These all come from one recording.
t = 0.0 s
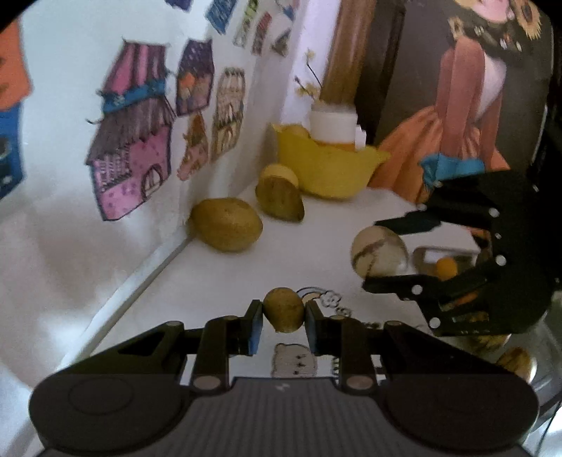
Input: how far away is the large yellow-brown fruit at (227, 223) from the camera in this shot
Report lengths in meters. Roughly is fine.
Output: 0.24 m
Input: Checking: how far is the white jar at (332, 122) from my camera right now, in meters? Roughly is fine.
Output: 0.39 m
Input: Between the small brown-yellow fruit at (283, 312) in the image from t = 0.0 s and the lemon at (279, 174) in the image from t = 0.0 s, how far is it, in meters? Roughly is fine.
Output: 0.28 m
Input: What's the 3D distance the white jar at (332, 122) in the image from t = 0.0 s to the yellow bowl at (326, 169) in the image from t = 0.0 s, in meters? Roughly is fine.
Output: 0.08 m
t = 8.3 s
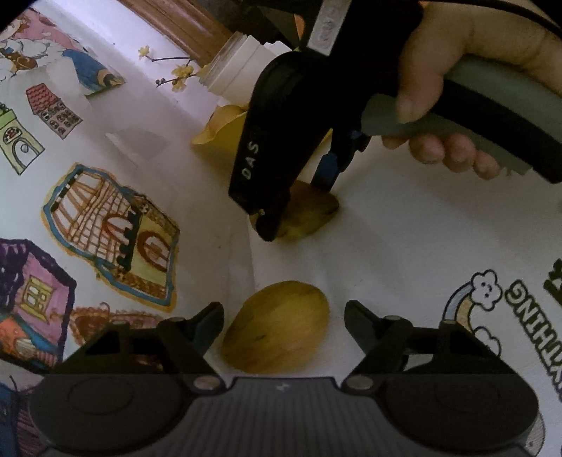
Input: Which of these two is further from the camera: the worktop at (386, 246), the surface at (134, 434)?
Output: the worktop at (386, 246)
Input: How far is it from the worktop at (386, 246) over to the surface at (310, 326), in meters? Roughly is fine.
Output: 0.08 m
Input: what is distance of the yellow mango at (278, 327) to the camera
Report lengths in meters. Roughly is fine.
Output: 0.13 m
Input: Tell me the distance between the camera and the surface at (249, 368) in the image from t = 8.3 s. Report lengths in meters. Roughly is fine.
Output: 0.13 m
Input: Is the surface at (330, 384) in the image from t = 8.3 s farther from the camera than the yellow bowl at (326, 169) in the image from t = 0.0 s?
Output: no
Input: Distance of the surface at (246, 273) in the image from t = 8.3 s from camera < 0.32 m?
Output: yes
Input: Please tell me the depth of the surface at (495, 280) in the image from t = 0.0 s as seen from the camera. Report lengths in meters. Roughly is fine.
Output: 0.12 m
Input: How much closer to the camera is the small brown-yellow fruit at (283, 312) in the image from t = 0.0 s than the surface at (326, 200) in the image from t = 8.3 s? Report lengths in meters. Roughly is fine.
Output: 0.09 m
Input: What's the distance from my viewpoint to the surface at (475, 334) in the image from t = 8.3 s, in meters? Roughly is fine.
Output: 0.10 m
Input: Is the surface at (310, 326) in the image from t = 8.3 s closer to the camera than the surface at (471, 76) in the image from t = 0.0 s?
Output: yes
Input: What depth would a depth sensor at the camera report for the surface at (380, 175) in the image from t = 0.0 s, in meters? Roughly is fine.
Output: 0.77 m
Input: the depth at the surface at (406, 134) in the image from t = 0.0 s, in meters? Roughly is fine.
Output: 0.68 m
